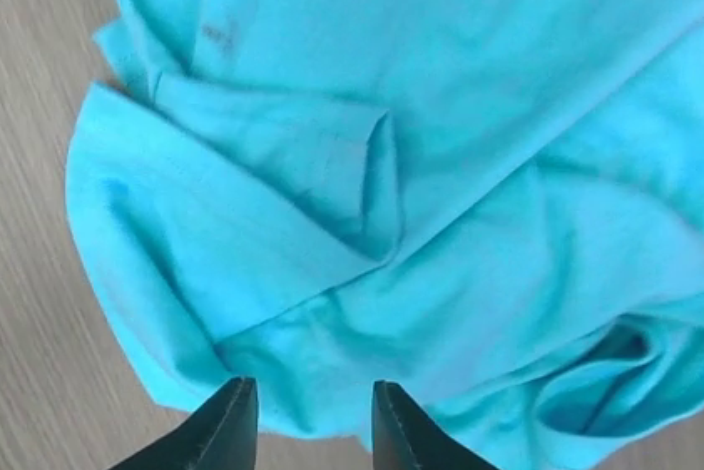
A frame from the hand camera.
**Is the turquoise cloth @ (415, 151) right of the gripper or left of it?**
right

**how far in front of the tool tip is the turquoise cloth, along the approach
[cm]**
10.2

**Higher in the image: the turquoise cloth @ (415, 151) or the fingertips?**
the turquoise cloth @ (415, 151)

